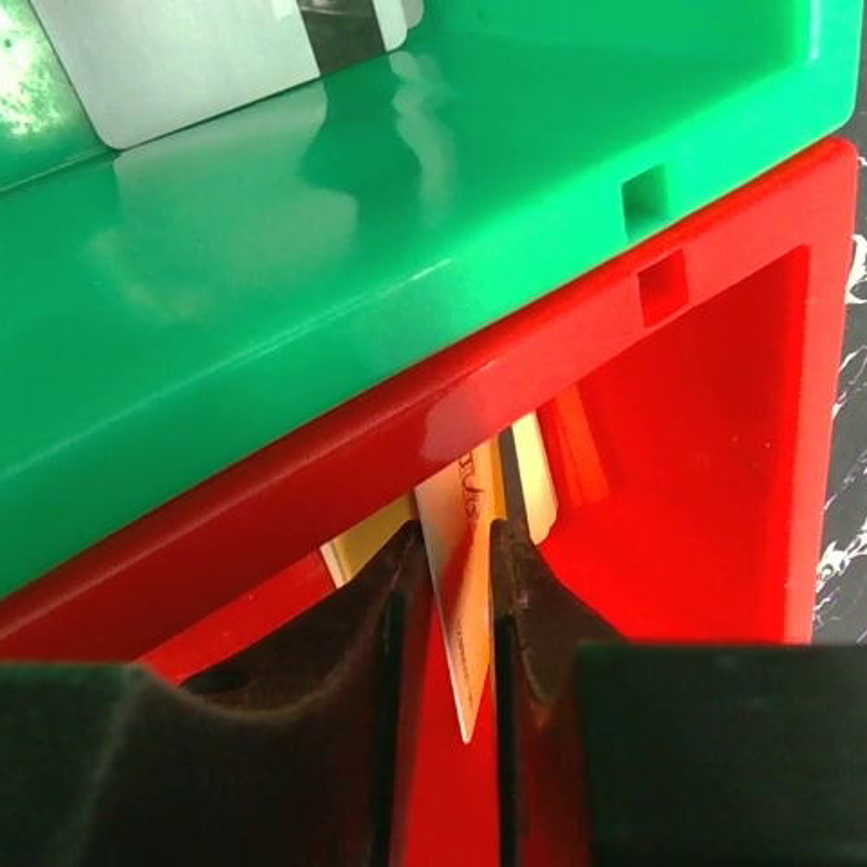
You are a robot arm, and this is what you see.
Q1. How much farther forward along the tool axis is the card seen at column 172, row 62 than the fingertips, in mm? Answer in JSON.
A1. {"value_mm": 34}

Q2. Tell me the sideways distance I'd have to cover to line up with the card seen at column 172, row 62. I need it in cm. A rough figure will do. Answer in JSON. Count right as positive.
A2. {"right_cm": -4}

